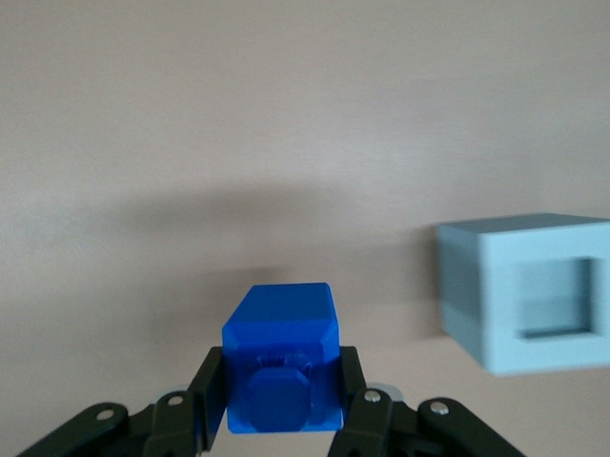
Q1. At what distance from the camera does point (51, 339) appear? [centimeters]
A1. 30.5 cm

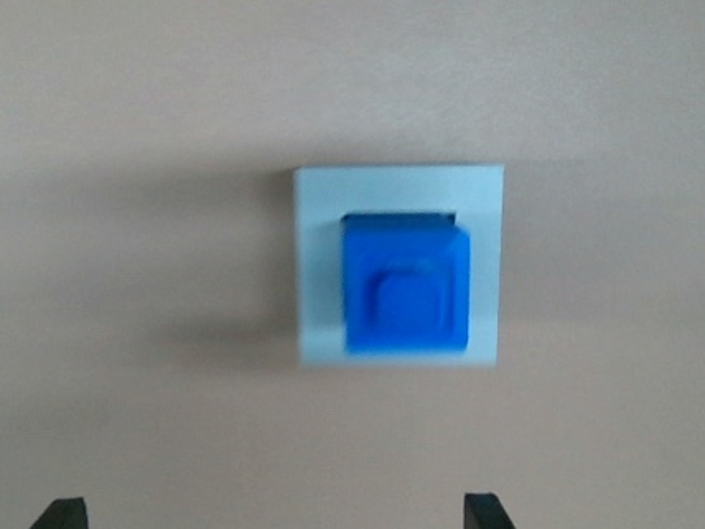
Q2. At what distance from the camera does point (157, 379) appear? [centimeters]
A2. 38.3 cm

